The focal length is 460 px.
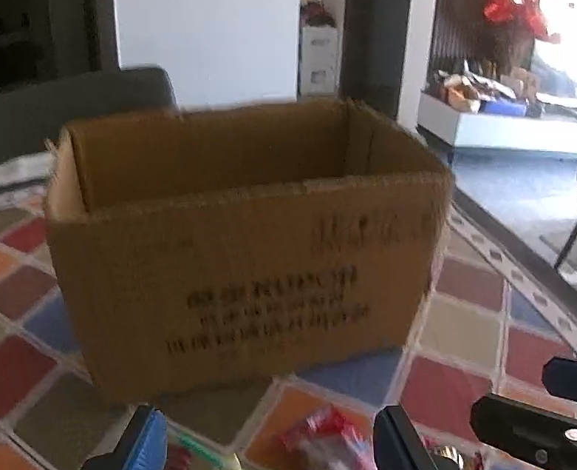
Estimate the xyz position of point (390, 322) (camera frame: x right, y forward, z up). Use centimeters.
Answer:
(7.1, 30.7, -6.0)

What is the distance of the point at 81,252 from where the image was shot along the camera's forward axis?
20.3cm

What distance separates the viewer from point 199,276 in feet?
0.765

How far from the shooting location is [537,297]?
0.398m

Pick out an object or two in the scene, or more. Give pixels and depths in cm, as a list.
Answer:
- pink bag (338,466): 22.5 cm
- open cardboard box (246,240): 22.9 cm

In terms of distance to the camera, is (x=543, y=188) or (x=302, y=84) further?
(x=302, y=84)

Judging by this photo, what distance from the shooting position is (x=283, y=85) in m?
1.534

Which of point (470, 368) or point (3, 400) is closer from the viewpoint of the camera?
point (3, 400)

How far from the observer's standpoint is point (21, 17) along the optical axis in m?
2.601

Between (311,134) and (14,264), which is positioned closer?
(311,134)

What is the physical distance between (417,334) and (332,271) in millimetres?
132

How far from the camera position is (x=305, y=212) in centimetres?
23.0

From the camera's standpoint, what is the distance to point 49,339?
324mm

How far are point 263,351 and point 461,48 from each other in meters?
2.696

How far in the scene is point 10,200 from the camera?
1.740 feet

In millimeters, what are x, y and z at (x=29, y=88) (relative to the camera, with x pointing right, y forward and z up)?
(-432, 658, 265)

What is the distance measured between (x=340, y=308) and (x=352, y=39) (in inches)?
140.27

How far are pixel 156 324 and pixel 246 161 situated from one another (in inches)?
6.52
